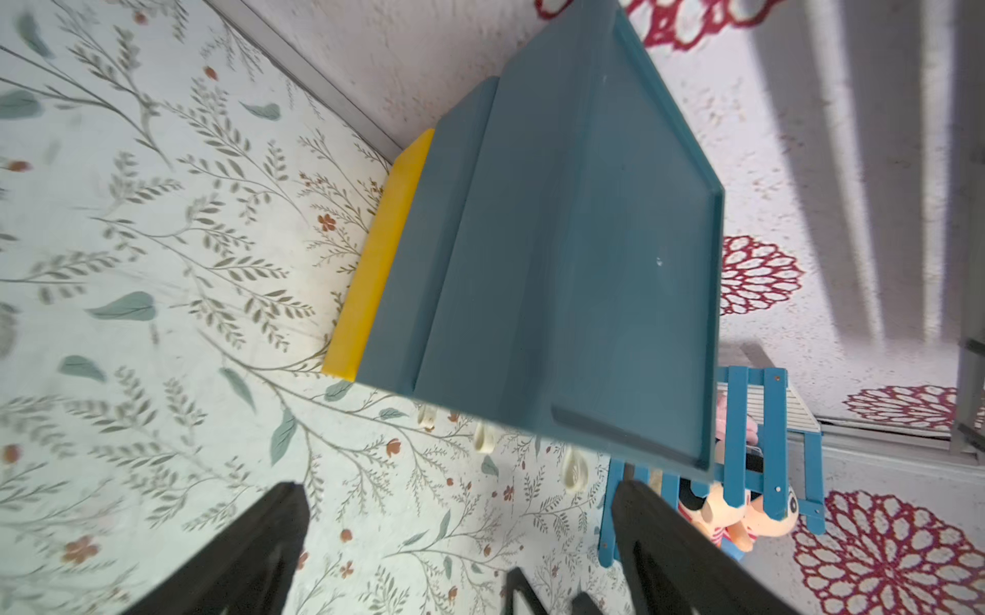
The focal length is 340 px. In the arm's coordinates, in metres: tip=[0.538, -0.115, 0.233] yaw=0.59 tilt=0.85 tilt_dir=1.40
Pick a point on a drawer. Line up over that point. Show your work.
Drawer: pixel (559, 265)
Going straight down, the gripper lands at: (290, 399)
Gap right in the picture ≈ 0.050 m
Gap up in the picture ≈ 0.070 m
Picture right, in the arm's axes = (cos(yaw), sin(yaw)) = (cos(0.59), sin(0.59)) = (0.831, 0.556)
Picture up, in the arm's axes = (-sin(yaw), cos(yaw)) = (-0.556, 0.831)
Move = gap right × picture right + gap up × picture up = 0.050 × (0.831, 0.556) + 0.070 × (-0.556, 0.831) = (0.003, 0.086) m
Goal = tip + move = (0.538, -0.115) + (0.003, 0.086) = (0.541, -0.029) m
Distance to move = √(0.003² + 0.086²) = 0.086 m
Lined up before the move (within 0.02 m)? 0.086 ≥ 0.02, so no
